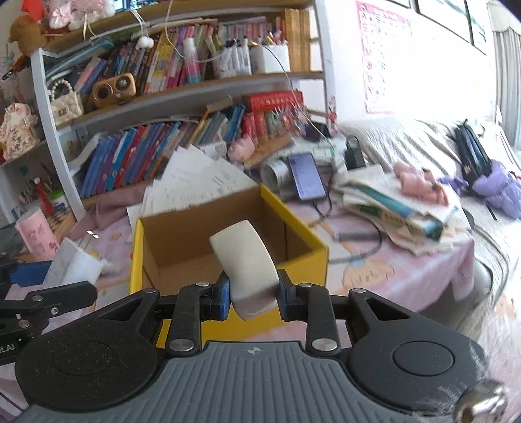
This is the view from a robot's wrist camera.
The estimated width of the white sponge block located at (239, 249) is 2.4 cm.
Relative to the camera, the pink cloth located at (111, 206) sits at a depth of 66.0 cm.
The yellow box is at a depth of 45.6 cm.
